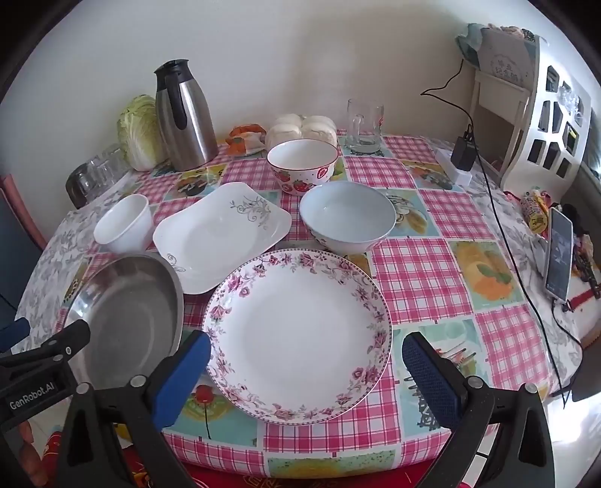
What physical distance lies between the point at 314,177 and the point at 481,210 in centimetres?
33.5

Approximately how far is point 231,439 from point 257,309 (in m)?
0.14

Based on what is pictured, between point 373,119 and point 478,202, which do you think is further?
point 373,119

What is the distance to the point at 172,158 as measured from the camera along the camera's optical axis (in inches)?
17.65

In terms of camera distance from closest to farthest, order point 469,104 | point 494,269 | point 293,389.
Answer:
point 293,389 < point 494,269 < point 469,104

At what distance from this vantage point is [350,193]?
0.989 ft

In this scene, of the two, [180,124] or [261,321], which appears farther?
[180,124]

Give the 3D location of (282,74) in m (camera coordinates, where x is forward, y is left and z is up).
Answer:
(0.464, 0.059, 0.512)

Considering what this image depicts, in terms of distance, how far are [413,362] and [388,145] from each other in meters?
0.56

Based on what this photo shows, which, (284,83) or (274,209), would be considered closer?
(274,209)

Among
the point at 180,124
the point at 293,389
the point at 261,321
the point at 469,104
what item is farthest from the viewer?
the point at 469,104

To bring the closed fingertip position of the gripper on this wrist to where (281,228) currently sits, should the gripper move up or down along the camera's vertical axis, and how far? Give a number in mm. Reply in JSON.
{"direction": "up", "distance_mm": 82}

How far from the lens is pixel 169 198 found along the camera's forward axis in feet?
1.29

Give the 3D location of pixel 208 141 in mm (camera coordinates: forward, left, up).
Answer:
(458, 228, 294)

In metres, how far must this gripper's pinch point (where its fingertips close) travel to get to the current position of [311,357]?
0.10

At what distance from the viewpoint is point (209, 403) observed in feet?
0.59

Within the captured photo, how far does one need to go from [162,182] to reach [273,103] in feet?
1.22

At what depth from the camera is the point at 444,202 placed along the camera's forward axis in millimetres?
355

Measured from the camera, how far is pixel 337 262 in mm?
250

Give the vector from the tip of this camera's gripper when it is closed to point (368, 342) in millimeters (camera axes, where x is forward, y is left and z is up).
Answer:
(80, -60, -39)

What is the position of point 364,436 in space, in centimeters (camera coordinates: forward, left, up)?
(15.9, -5.3, -15.2)

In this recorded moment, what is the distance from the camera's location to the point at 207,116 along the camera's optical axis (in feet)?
1.38

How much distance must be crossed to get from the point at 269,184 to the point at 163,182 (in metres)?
0.27

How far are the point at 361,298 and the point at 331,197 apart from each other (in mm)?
147

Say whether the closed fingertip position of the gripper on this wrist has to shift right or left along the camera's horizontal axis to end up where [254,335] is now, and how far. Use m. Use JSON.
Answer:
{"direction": "left", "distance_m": 0.053}

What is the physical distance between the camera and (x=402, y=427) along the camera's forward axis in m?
0.16

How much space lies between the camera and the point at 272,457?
14.9 cm
